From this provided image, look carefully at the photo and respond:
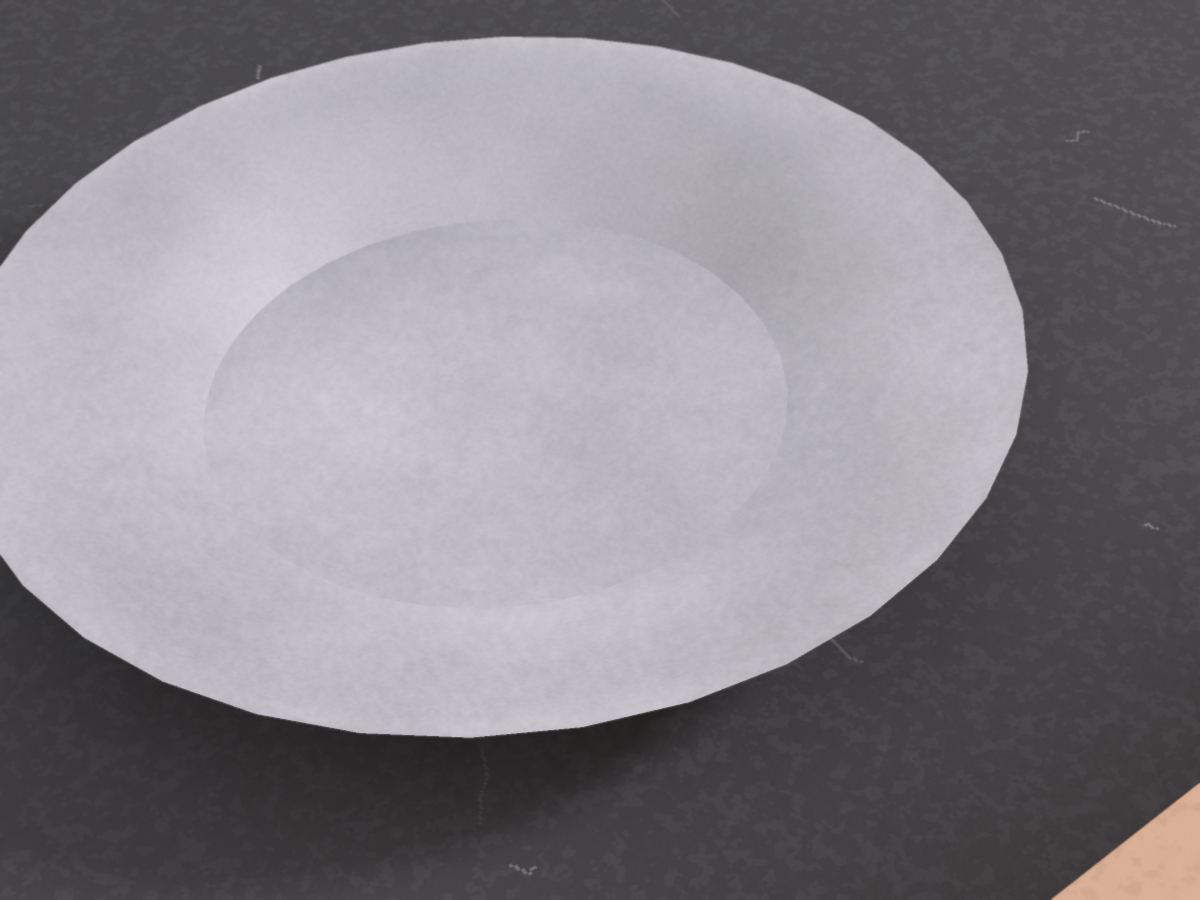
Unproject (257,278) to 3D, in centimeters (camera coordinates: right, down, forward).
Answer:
(-5.8, -2.9, 38.4)

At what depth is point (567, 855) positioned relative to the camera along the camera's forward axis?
0.300 m

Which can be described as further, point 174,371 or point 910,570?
point 174,371

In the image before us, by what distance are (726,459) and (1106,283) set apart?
81 mm

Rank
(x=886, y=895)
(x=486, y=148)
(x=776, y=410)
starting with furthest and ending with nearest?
1. (x=486, y=148)
2. (x=776, y=410)
3. (x=886, y=895)

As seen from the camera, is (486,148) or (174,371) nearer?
(174,371)

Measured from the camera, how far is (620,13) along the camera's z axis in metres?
0.452

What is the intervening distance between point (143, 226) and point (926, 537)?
149 millimetres

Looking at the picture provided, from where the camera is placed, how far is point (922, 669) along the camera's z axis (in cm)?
32.2

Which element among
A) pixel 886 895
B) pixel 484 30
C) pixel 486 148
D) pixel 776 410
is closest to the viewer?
pixel 886 895

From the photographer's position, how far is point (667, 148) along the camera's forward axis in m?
0.398

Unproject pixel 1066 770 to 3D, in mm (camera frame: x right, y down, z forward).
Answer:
(64, 44, 308)

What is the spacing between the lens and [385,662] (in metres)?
0.309

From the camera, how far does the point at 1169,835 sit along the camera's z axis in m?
0.152

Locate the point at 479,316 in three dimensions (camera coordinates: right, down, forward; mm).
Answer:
(-20, -22, 377)

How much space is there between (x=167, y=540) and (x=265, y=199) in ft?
0.273

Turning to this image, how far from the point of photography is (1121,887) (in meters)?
0.149

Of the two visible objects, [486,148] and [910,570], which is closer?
[910,570]

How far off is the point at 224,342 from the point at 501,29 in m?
0.109

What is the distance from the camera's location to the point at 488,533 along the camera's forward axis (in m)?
0.339

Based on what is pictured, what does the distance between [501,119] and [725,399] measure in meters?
0.078

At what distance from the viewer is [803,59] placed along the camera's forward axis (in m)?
0.438

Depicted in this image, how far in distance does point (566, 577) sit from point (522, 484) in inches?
0.84
